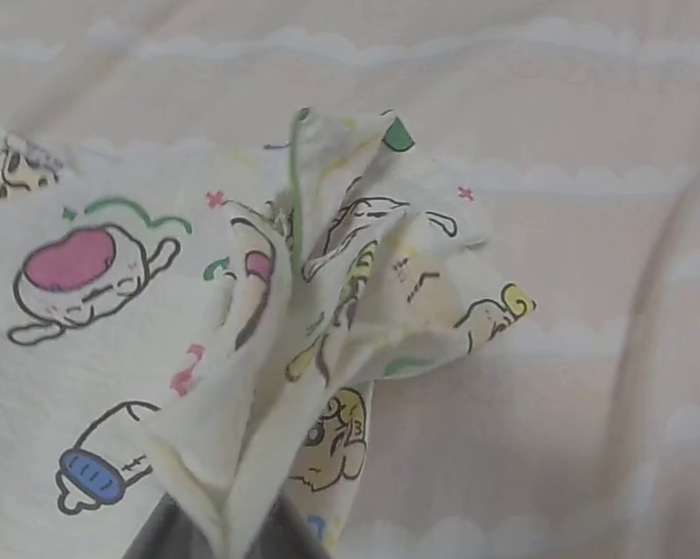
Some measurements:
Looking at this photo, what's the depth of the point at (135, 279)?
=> Around 13.1 centimetres
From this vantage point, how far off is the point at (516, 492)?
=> Around 17.4 centimetres
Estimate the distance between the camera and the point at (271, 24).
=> Around 23.8 centimetres
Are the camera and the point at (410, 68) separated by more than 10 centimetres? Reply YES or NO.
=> YES
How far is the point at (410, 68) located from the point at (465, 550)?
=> Around 21.8 centimetres
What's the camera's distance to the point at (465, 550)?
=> Around 16.3 centimetres
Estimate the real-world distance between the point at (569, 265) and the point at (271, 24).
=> Around 19.6 centimetres
